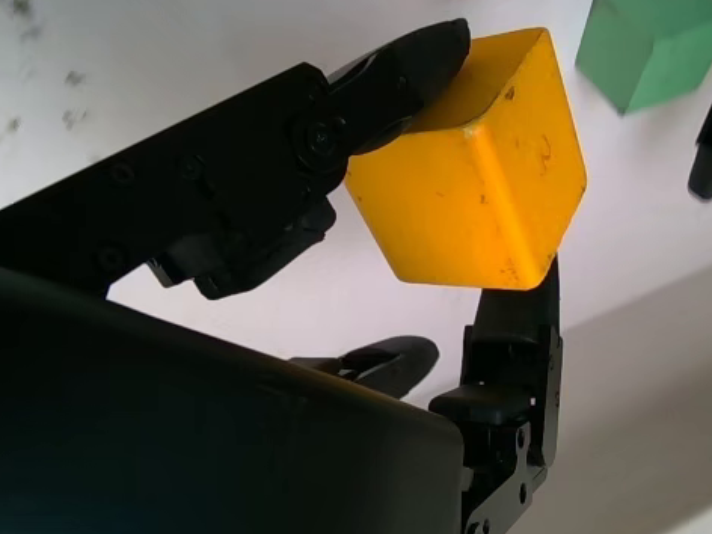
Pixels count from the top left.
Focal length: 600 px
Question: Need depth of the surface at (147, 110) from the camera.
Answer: around 254 mm

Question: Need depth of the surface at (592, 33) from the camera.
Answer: around 299 mm

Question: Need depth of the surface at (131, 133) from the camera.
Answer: around 260 mm

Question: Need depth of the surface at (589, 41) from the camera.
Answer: around 304 mm

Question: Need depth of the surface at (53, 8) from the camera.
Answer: around 208 mm

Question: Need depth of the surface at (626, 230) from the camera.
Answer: around 560 mm

